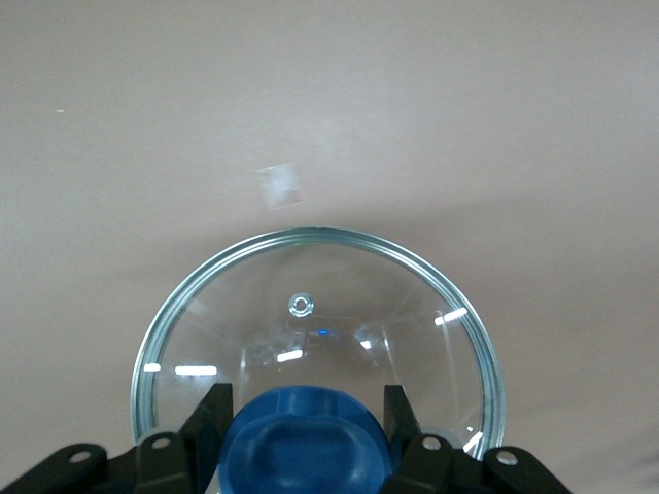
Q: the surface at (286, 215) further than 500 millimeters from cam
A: No.
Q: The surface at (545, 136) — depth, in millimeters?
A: Around 286 millimeters.
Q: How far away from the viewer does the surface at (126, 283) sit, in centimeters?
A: Around 29.8 centimeters.
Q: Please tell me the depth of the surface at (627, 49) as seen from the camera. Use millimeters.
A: Around 276 millimeters.
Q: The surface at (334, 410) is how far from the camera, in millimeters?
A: Around 137 millimeters.
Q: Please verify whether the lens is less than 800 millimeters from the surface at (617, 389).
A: Yes.
